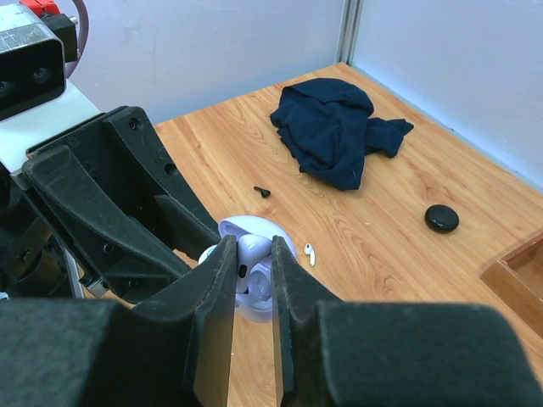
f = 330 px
Query: Tell me how far into the scene pixel (299, 233) sits, measured from the camera. No need to be exact.
Result: approx. 51 cm
Query: How much distance separates the camera from pixel (377, 287)? No need to be exact.
Result: approx. 45 cm
Query: Measure pixel (299, 233) to pixel (78, 161), straight line. No need to be exact.
Result: approx. 38 cm
Query: depth from camera for pixel (195, 125)
No need to be exact.
Result: approx. 68 cm
Query: what is distance of pixel (42, 172) to the camera
No need to be exact.
Result: approx. 16 cm
Query: Is it pixel (78, 161) or pixel (384, 147) that's closer to the camera?
Result: pixel (78, 161)
